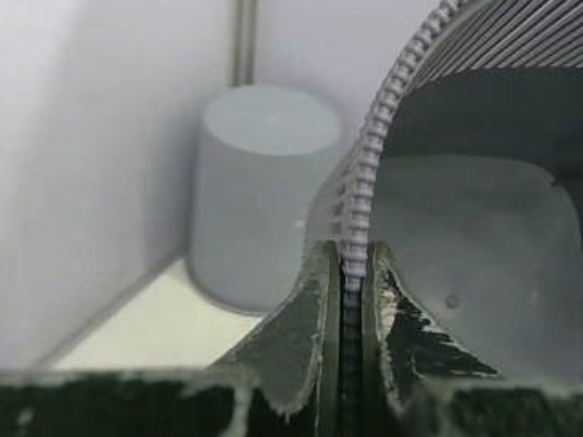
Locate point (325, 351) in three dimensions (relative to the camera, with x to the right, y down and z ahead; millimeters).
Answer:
(5, 17, 84)

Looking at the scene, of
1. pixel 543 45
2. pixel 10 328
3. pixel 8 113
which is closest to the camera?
pixel 543 45

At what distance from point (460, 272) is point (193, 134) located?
30.95 inches

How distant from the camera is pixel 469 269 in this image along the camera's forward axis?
24.7 centimetres

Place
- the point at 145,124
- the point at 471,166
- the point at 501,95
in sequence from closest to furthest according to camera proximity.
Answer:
the point at 501,95 → the point at 471,166 → the point at 145,124

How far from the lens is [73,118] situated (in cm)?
76.2

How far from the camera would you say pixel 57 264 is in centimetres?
84.0

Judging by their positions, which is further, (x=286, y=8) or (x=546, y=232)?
(x=286, y=8)

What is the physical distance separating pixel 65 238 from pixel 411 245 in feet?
2.241

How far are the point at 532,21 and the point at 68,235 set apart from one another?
75.6 cm

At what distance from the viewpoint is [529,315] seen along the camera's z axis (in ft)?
0.831

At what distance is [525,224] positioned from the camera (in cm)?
25.4

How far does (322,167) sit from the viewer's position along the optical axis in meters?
0.835

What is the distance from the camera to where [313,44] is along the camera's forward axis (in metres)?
0.909

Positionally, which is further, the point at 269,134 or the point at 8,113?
the point at 269,134

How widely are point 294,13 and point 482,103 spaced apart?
0.733m

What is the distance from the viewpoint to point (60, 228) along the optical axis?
0.819m

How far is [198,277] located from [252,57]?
0.348 metres

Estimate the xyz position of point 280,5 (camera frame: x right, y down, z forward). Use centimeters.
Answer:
(-1.6, -31.2, 90.5)

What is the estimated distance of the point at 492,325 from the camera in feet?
0.814

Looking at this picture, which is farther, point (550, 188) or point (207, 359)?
point (207, 359)

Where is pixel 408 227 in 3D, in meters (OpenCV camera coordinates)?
(0.045, 0.003, 0.237)

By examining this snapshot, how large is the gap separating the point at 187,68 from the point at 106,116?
0.156 meters
